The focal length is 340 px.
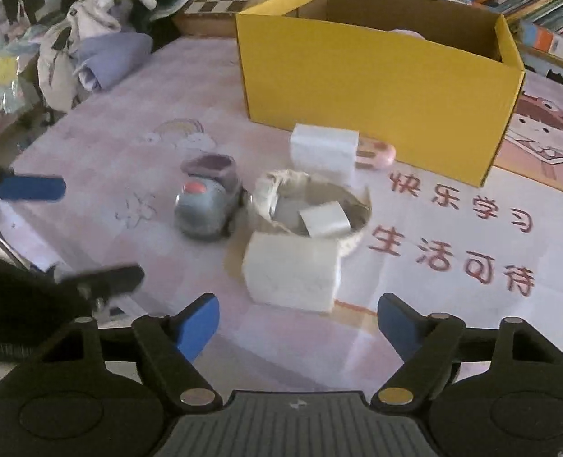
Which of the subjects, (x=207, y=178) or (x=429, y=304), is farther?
(x=207, y=178)

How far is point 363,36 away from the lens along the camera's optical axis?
0.212 m

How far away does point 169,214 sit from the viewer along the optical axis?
0.265 meters

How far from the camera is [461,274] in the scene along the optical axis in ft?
0.697

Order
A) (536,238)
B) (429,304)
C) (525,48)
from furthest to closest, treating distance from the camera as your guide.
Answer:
(525,48) > (536,238) > (429,304)

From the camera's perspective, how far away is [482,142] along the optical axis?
228mm

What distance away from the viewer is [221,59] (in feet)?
1.478

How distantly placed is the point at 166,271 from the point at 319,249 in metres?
0.115

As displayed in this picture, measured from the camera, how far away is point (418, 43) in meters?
0.195

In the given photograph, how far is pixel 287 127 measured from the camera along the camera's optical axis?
0.319 metres

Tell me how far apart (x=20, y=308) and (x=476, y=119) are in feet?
0.976

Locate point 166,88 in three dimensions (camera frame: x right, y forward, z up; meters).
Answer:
(-0.157, 0.408, 0.188)

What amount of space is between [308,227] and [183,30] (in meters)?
0.532

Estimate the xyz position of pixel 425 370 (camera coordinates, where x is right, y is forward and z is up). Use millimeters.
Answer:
(31, 64, -31)

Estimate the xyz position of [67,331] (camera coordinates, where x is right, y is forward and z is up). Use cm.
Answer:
(-5.7, 7.4, -2.8)

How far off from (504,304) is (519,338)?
0.508 ft

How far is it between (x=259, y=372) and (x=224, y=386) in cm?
2.2

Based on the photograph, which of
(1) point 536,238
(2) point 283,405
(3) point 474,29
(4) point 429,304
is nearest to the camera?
(2) point 283,405

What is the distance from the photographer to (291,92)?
0.933 feet

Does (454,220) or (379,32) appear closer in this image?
(379,32)

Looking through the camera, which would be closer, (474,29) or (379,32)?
(379,32)

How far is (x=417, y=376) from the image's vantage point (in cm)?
6.2

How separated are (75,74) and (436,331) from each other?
1.980 ft
